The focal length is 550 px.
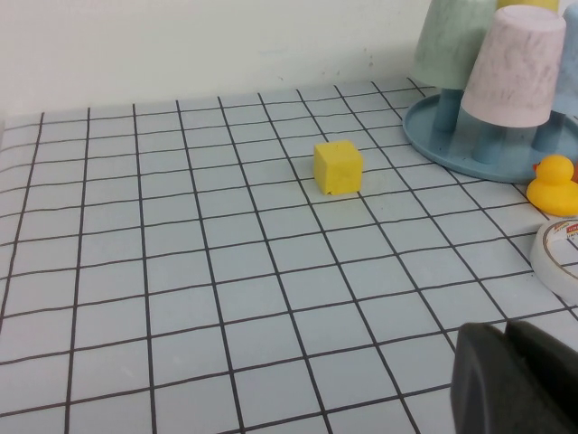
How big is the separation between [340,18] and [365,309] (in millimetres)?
391

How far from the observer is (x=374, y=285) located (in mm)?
405

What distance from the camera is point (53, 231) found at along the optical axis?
0.445m

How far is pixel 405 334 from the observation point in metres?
0.368

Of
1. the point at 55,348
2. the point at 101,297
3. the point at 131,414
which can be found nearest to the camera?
the point at 131,414

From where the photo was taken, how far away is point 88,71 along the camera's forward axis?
1.921ft

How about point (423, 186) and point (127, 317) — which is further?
point (423, 186)

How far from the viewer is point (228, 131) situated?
58.7 cm

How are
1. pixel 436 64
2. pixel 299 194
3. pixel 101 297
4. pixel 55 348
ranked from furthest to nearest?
1. pixel 436 64
2. pixel 299 194
3. pixel 101 297
4. pixel 55 348

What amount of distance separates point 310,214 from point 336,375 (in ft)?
0.547

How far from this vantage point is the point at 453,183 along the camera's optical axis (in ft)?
1.695

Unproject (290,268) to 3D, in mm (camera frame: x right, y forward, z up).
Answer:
(-1, 418, -35)

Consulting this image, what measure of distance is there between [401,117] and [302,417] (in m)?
0.403

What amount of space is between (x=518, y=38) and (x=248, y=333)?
0.326 metres

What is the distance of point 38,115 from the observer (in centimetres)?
59.8

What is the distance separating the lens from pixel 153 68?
1.986 feet

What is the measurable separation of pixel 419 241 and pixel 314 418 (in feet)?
0.610

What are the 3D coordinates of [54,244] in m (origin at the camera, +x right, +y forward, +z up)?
(-0.185, 0.433, -0.017)

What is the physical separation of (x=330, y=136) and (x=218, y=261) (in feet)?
0.747

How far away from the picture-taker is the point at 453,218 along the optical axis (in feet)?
1.551

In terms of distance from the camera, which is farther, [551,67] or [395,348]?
[551,67]

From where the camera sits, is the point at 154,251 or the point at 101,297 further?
the point at 154,251

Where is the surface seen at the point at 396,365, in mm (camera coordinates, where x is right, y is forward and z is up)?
(67, 348, -90)
